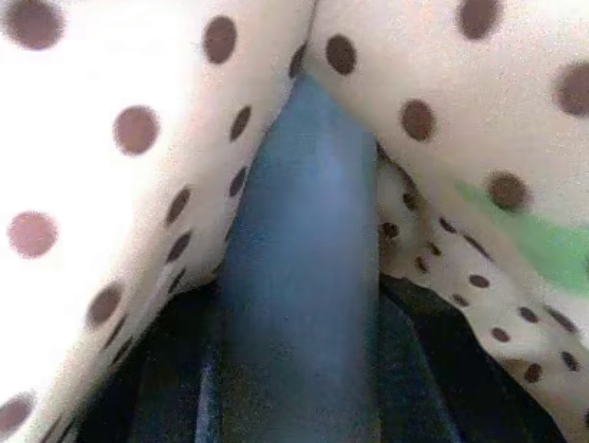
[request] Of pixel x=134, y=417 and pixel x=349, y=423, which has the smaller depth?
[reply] Pixel x=134, y=417.
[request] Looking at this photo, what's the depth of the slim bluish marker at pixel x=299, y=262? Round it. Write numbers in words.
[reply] Eight centimetres.
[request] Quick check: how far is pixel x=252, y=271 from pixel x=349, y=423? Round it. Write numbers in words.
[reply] Three centimetres.
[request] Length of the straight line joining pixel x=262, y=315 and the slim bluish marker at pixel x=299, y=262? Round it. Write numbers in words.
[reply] One centimetre.
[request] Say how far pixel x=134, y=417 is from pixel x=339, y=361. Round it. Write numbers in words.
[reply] Three centimetres.
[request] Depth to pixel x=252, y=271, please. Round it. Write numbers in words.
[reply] Eight centimetres.
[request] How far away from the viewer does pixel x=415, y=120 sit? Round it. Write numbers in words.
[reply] Seven centimetres.
